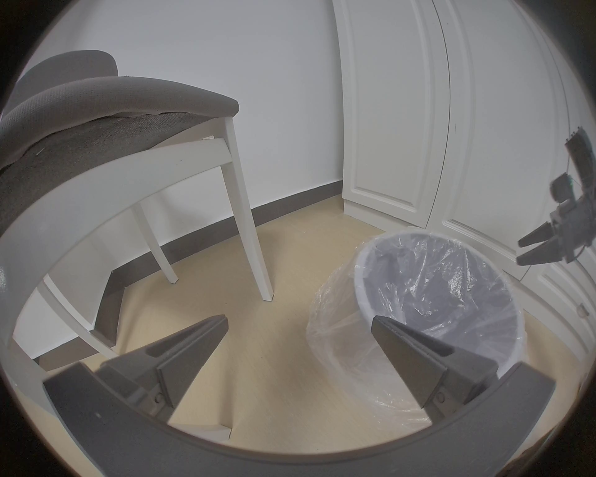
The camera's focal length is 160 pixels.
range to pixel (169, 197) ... 0.472m
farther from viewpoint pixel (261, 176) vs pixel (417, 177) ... pixel (261, 176)
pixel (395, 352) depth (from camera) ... 0.062m
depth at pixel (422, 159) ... 0.392m
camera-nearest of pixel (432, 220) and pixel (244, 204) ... pixel (244, 204)
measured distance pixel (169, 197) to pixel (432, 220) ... 0.925m
